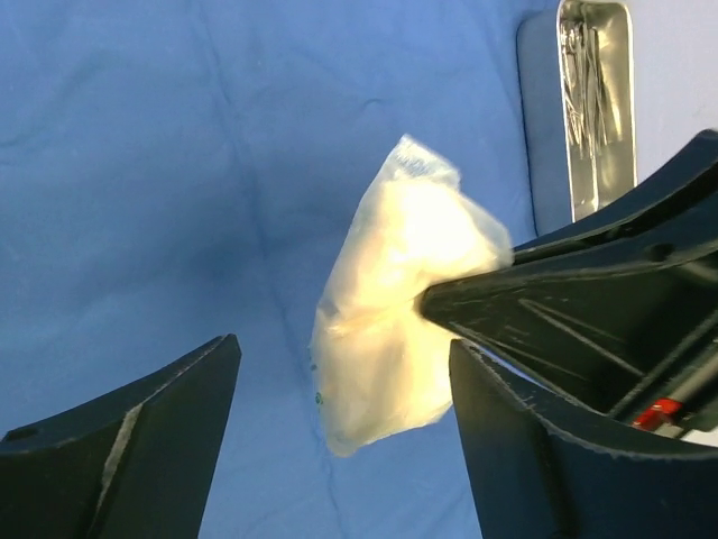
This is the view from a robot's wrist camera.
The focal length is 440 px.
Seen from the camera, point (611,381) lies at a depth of 16.0 cm.
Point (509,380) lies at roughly 10.1 cm from the camera.
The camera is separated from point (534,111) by 41.3 cm.
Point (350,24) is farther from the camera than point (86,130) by 8.5 cm.
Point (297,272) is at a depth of 28.5 cm.
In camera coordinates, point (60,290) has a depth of 20.5 cm.
